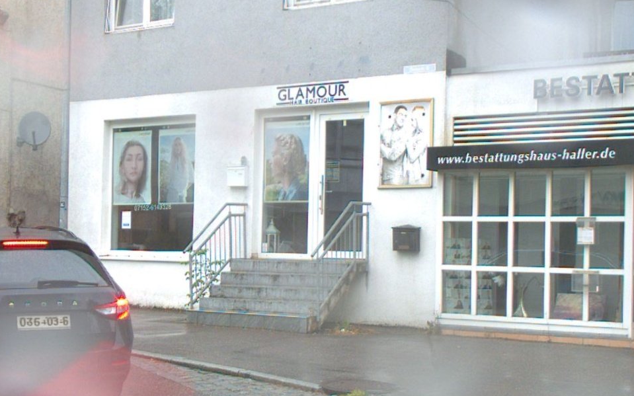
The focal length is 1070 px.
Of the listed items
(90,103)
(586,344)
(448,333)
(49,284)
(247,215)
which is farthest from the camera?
(90,103)

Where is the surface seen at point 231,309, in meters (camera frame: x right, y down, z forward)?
(-1.30, 1.60, 16.07)

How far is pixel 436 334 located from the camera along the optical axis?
50.1 feet

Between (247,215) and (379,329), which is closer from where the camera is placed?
(379,329)

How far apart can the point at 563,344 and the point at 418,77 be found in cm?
440

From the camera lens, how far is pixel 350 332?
15182 mm

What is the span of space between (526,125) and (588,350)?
3.40 m

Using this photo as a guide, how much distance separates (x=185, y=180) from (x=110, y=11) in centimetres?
342

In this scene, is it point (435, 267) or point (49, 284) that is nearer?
point (49, 284)

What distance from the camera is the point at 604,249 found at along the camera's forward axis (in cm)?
1515

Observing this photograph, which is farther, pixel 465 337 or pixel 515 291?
pixel 515 291

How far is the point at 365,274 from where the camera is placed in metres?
16.5

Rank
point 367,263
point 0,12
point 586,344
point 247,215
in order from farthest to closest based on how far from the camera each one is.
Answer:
point 0,12, point 247,215, point 367,263, point 586,344

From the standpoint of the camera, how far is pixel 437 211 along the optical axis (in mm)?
15991

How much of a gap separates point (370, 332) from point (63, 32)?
38.8 feet

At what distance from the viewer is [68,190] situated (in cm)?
1946

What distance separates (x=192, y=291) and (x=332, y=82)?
4231 mm

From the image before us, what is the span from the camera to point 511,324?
1497 cm

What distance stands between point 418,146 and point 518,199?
6.34ft

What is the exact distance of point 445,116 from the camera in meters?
16.0

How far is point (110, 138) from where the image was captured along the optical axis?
64.0ft

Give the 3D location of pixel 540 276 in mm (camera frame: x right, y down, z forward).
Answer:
(3179, 1068, 15462)

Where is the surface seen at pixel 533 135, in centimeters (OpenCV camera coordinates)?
(306, -83, 1547)
